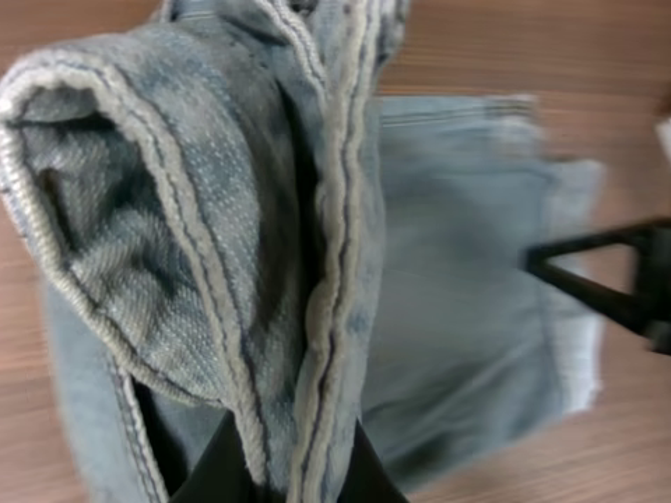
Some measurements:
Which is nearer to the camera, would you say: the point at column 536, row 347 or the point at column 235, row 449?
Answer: point at column 235, row 449
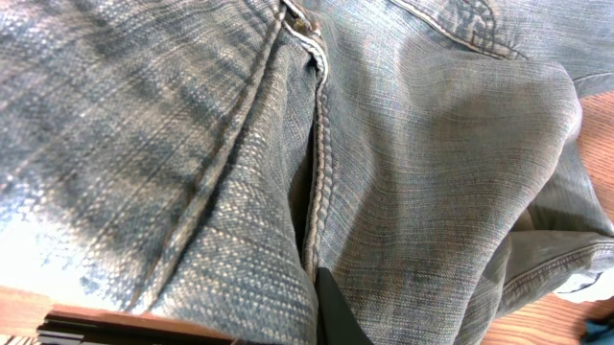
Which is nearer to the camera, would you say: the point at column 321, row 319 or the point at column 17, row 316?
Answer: point at column 321, row 319
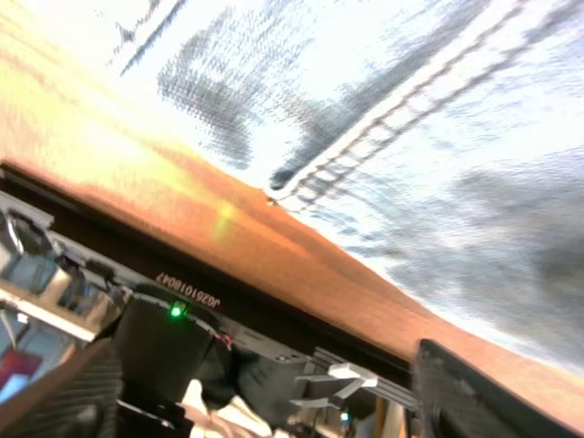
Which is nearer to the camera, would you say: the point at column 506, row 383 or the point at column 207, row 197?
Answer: point at column 207, row 197
